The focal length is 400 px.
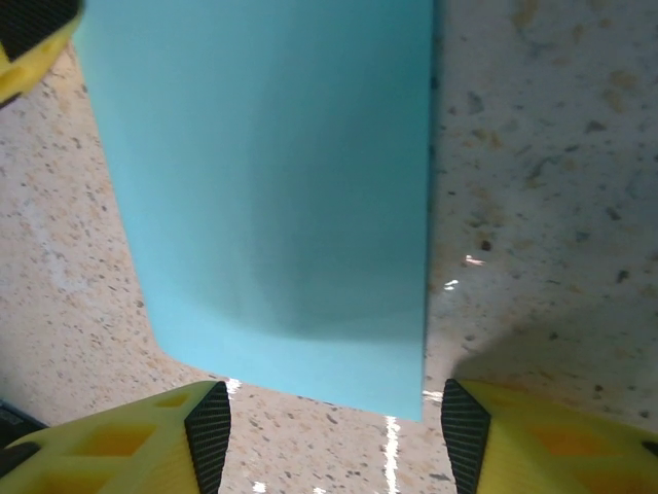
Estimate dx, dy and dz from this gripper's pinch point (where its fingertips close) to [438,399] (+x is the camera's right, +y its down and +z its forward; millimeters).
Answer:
(25, 2, 5)

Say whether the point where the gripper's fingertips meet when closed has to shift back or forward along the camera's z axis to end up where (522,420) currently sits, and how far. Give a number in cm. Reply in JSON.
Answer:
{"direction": "back", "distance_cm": 2.4}

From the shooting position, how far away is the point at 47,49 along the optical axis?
3.98 inches

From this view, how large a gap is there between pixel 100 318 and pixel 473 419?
158mm

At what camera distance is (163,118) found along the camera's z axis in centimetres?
10.1

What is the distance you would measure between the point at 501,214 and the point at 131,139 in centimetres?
9.8

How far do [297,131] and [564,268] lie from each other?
0.189 ft

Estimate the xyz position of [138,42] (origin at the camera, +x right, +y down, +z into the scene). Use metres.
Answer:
(-0.046, -0.050, 0.095)

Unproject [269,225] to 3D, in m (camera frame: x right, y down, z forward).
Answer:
(-0.015, -0.006, 0.100)

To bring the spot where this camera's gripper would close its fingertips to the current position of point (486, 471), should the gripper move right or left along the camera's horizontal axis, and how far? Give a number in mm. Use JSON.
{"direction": "right", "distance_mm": 25}

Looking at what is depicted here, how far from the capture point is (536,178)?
0.218 ft

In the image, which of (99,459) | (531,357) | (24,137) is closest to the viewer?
(99,459)

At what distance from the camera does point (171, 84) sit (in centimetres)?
9.5

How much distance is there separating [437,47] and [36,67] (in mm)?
105

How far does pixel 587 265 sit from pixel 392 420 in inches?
2.59

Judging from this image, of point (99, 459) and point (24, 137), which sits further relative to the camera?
point (24, 137)

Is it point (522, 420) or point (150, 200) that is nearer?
point (522, 420)

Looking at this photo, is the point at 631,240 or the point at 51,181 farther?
the point at 51,181

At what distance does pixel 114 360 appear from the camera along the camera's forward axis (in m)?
0.183

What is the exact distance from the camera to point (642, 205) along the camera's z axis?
6.1 centimetres

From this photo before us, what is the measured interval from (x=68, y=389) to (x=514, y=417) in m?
0.255

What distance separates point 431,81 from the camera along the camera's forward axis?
0.222ft

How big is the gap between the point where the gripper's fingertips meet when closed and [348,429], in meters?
0.034

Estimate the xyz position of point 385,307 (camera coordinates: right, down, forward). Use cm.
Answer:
(1.3, 1.3, 9.4)

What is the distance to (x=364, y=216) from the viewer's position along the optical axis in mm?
86

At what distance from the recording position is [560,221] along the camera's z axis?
0.222 ft

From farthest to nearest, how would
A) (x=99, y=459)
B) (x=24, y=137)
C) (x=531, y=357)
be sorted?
1. (x=24, y=137)
2. (x=531, y=357)
3. (x=99, y=459)
